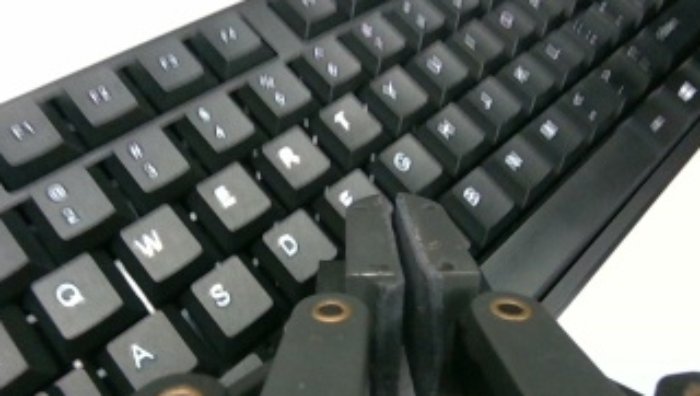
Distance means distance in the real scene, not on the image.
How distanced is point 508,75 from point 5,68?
153 millimetres

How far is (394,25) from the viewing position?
5.88 inches

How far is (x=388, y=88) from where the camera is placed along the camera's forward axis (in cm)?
13.6

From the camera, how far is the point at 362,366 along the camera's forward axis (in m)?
0.057

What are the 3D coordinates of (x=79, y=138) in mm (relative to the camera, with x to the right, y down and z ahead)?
(-65, -14, 115)

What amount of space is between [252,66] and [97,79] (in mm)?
40

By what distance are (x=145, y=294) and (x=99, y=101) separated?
5.0cm

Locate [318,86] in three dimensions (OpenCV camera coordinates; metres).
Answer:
(-0.009, -0.031, 0.135)

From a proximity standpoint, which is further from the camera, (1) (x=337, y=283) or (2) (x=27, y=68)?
(2) (x=27, y=68)

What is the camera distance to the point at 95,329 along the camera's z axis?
94 millimetres

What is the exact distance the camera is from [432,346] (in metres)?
0.075

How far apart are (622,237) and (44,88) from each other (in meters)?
0.160

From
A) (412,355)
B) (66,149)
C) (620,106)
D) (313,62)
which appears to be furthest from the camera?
(620,106)

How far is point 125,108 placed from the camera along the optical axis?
0.116 m

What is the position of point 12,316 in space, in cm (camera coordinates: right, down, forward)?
(-6.7, 2.4, 9.4)

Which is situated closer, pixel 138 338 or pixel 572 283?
pixel 138 338

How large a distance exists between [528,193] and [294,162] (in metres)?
0.065

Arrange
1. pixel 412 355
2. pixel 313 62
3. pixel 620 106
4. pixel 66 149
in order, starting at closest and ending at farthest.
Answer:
1. pixel 412 355
2. pixel 66 149
3. pixel 313 62
4. pixel 620 106

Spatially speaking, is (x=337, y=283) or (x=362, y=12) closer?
(x=337, y=283)

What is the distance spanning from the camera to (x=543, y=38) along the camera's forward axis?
0.168 metres

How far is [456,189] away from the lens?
0.126 meters

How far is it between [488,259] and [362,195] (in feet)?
0.119

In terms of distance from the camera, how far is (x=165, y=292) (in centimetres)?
10.1
